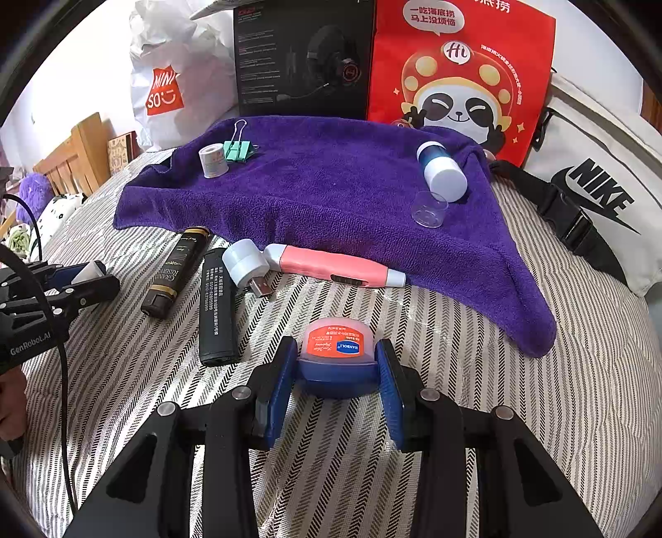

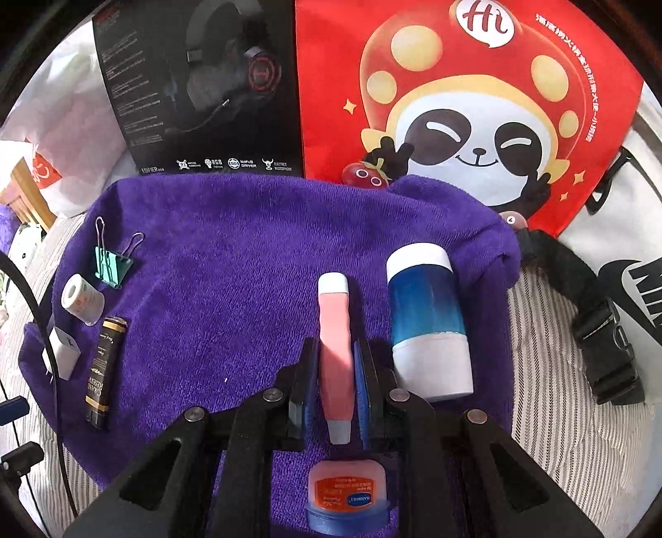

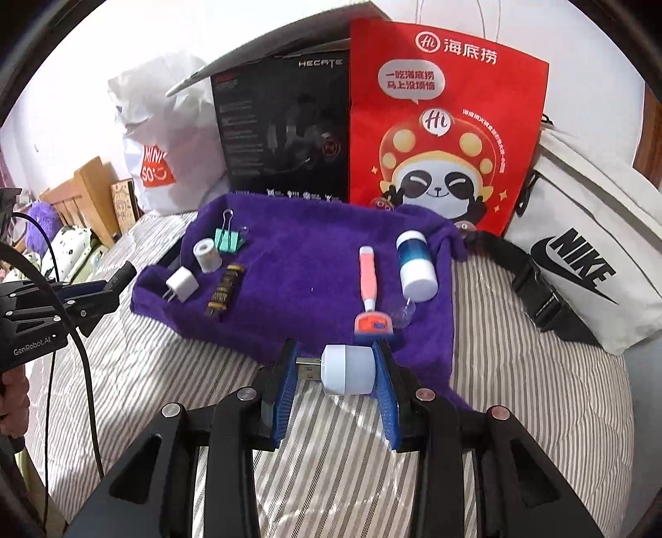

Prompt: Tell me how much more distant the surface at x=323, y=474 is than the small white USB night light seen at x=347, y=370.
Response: ~5.0 cm.

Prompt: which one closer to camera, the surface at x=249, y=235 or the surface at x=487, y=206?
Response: The surface at x=487, y=206.

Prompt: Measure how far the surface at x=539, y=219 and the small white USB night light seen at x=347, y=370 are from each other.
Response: ~31.1 cm.

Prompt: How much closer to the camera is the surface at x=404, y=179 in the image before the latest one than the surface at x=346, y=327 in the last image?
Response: 8.6 cm.

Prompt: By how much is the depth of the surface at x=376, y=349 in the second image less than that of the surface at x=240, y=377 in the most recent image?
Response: 7.7 cm.

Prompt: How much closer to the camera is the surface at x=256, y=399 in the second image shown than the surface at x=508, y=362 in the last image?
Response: 12.7 cm.

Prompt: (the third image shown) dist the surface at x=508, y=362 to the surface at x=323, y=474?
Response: ~19.8 cm.

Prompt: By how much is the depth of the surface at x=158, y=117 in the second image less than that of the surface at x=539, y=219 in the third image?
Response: 8.8 cm.

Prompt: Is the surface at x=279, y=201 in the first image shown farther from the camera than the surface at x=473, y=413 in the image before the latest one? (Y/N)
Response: Y.

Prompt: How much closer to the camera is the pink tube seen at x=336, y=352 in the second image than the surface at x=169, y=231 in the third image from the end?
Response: 7.1 cm.

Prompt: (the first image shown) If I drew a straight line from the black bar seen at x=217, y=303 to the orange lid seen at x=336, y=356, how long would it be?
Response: ~7.3 cm.

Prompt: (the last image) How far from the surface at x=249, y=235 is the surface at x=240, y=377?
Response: ~19.8 cm.

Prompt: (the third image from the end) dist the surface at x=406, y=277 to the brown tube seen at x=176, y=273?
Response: ~14.9 cm.

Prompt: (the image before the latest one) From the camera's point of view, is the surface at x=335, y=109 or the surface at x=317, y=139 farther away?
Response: The surface at x=317, y=139.

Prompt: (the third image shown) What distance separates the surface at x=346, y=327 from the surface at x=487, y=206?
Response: ~23.9 cm.

